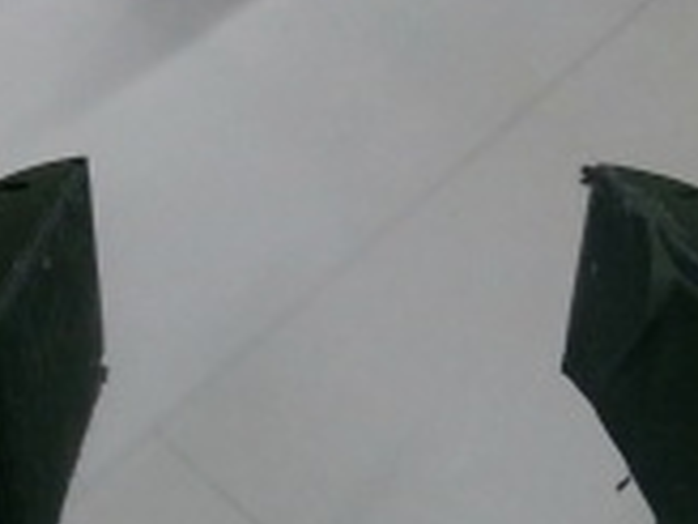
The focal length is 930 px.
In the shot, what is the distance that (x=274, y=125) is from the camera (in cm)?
25.0

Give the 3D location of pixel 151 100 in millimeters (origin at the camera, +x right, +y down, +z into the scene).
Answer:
(-54, -44, 250)

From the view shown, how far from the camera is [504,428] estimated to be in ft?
0.661

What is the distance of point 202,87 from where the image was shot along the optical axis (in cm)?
25.5

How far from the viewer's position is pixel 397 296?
8.67 inches

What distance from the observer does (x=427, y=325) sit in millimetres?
216

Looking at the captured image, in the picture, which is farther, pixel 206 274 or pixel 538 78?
pixel 538 78

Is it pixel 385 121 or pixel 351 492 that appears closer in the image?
pixel 351 492

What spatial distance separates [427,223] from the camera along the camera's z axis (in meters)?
0.235

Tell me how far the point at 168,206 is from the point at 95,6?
0.263ft

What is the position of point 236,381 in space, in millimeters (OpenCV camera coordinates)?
(-25, 26, 200)

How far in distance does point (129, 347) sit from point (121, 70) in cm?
9.1

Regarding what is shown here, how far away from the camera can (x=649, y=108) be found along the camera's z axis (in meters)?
0.273

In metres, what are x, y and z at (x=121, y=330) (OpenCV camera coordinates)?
(-0.051, 0.015, 0.204)

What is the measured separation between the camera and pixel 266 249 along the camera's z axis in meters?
0.223

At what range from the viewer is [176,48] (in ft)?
0.864

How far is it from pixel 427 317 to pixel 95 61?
119mm

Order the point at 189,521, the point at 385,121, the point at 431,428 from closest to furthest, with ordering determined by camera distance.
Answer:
the point at 189,521 → the point at 431,428 → the point at 385,121

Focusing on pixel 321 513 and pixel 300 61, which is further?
pixel 300 61

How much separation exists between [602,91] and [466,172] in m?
0.056

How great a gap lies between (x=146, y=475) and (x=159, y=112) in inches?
4.14

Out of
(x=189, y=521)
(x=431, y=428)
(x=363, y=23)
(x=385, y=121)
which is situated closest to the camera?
(x=189, y=521)

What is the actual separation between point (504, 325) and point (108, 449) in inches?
3.73
